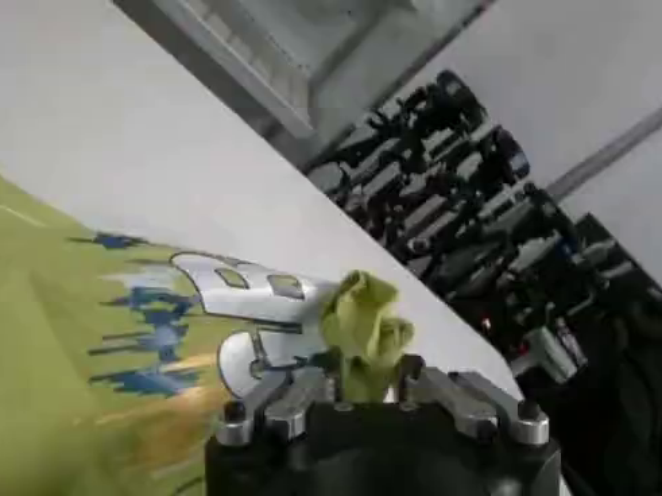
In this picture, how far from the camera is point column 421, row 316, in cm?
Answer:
59.1 centimetres
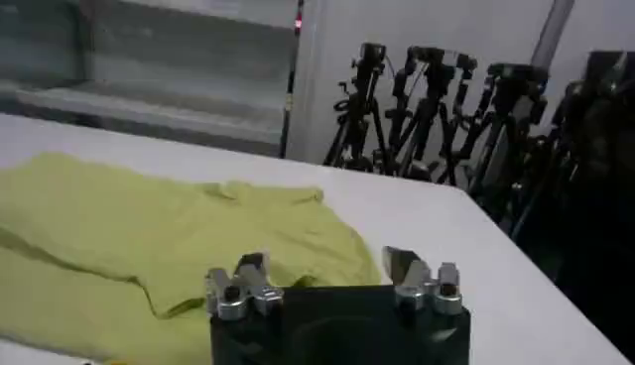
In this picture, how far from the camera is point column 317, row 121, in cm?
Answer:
161.5 centimetres
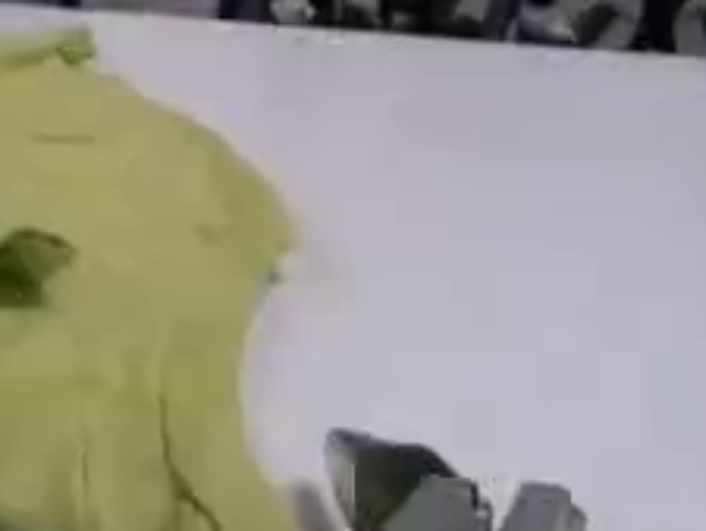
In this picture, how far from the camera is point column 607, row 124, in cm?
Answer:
50.1 centimetres
